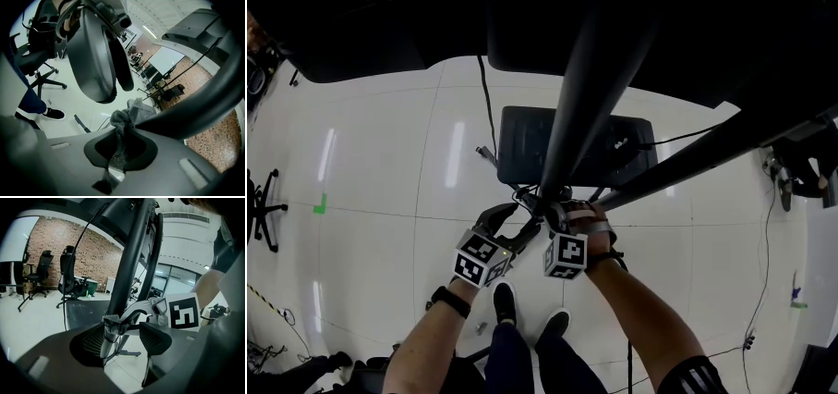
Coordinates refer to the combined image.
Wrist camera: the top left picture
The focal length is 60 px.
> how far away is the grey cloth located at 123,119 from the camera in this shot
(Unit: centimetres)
8.4
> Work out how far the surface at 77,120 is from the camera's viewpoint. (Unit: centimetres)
47.7
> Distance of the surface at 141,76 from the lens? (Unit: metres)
2.838
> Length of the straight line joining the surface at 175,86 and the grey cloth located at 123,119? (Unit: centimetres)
270.7
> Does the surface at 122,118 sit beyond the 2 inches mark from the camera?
yes
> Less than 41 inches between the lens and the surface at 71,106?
yes
